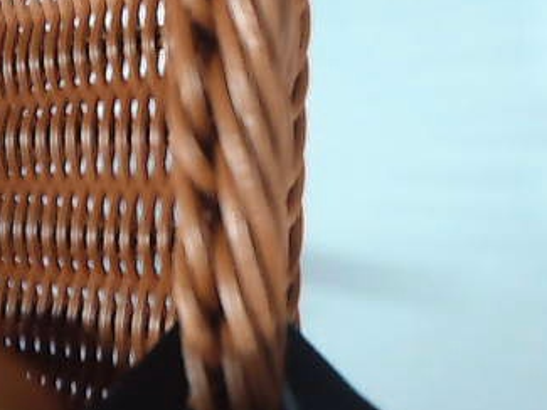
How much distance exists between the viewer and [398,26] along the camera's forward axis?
1.058 ft

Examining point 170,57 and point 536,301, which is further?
point 536,301

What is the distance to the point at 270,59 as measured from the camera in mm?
93

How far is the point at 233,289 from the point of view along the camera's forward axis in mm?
96

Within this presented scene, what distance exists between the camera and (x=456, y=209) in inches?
11.40

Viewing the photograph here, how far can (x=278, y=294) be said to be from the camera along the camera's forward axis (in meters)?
0.10

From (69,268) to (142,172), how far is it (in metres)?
0.03

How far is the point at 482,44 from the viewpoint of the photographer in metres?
0.30

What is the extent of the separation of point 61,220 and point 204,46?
0.345 ft

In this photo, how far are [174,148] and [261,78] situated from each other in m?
0.01

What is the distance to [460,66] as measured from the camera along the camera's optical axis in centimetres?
30.5

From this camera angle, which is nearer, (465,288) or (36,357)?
(36,357)

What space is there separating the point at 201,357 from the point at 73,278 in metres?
0.10

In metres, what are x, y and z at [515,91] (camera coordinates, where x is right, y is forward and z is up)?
(0.092, 0.292, 0.043)

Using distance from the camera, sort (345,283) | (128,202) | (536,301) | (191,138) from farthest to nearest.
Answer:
(345,283), (536,301), (128,202), (191,138)

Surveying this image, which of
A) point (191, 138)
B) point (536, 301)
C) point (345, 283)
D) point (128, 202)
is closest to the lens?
point (191, 138)

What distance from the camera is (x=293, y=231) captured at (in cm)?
11.2

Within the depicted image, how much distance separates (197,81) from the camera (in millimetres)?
94

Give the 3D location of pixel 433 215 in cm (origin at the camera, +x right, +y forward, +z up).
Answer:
(6.1, 29.3, -0.4)

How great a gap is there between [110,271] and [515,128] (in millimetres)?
175

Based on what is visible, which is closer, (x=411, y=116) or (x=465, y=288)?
(x=465, y=288)

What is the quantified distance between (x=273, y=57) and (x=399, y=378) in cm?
21.1

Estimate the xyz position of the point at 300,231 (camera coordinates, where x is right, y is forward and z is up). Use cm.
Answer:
(0.4, 11.5, -0.4)
